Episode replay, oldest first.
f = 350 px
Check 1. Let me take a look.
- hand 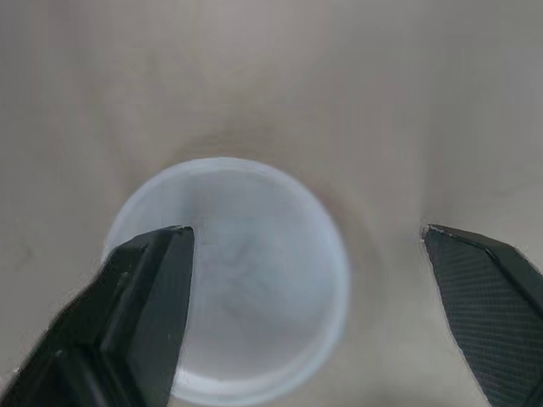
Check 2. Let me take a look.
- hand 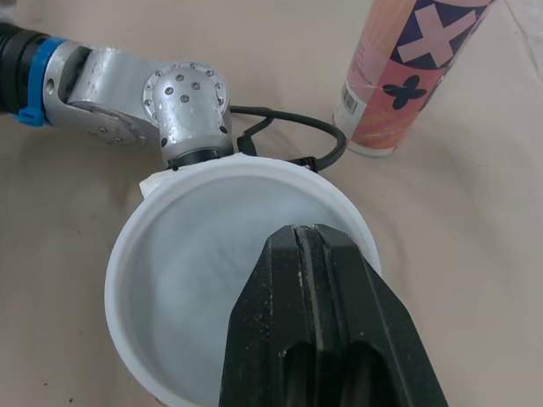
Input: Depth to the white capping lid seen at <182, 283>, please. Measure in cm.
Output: 10.5 centimeters
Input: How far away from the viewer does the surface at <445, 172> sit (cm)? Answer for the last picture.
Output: 28.9 centimeters
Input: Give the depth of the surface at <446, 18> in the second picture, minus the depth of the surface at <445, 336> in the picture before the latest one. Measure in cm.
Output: 9.2 centimeters
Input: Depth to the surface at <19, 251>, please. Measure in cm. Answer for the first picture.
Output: 10.3 centimeters
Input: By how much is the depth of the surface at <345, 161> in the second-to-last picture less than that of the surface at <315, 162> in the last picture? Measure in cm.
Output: 7.0 centimeters
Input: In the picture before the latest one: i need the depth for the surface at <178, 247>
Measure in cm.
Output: 8.4 centimeters
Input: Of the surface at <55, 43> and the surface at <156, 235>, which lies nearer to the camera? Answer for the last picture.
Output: The surface at <156, 235>
